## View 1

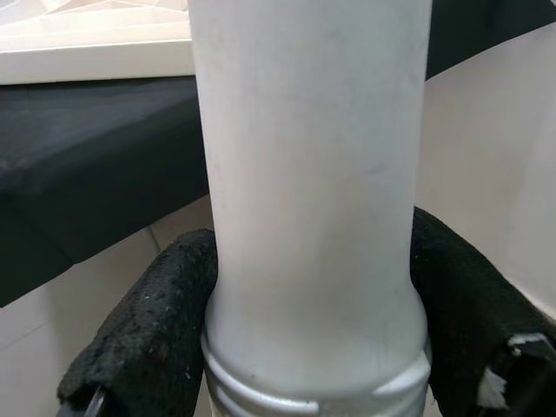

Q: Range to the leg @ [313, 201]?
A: 0.056 m.
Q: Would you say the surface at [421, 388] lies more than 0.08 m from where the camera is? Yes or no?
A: No.
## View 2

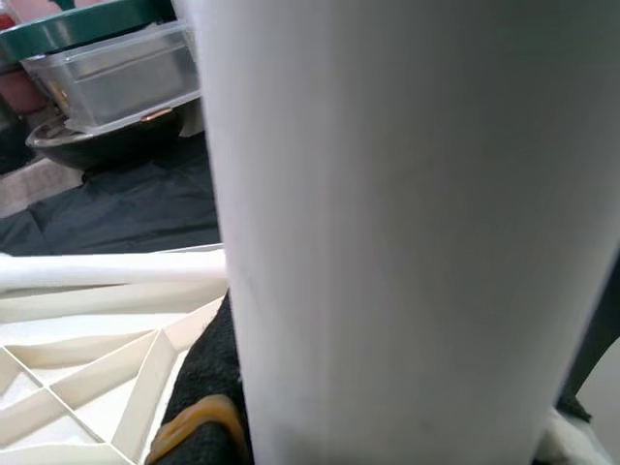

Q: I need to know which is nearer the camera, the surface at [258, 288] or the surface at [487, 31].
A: The surface at [487, 31].
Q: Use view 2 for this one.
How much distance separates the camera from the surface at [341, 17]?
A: 0.043 m.
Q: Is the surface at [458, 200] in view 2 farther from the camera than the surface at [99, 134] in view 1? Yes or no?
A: No.
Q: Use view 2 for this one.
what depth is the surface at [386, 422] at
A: 0.062 m.
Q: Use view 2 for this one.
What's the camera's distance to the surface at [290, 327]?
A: 0.061 m.
